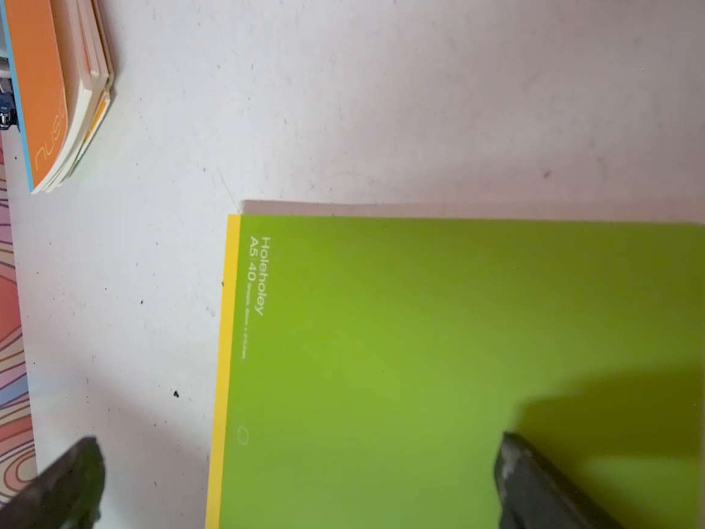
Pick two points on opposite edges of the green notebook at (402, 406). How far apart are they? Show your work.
True size ≈ 15.5 cm
Opposite edges: (216, 403), (702, 412)
Apparent size = √((702 − 216)² + (412 − 403)²) = 486 px
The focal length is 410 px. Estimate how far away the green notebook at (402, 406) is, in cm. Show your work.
Distance = focal length × true size / apparent size = 410 × 15.5 / 486 = 13.1 cm
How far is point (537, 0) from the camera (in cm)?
9.2
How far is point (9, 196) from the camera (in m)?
0.60
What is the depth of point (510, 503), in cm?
8.9
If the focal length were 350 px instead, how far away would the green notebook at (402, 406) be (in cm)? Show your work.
Distance = focal length × true size / apparent size = 350 × 15.5 / 486 = 11.2 cm
